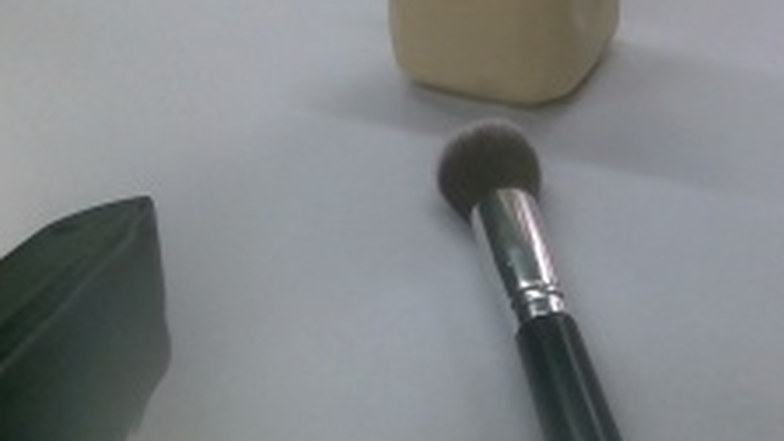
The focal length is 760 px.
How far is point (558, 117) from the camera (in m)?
0.298
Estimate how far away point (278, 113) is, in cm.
31.9
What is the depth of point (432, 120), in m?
0.303
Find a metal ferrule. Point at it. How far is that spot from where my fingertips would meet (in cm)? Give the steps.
Where the fingertips would meet: pixel (513, 232), depth ~ 11.2 cm
Metal ferrule: pixel (502, 218), depth ~ 22.6 cm
Forward = object depth - fingertip depth = 22.6 - 11.2 = 11.4 cm
Right of the fingertips ~ 0.6 cm
Down from the fingertips ~ 0.4 cm
Distance = sqrt(forward**2 + right**2 + down**2) = sqrt(11.4**2 + 0.6**2 + 0.4**2) = 11.4 cm
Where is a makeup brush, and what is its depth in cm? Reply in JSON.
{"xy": [488, 162], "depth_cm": 24.0}
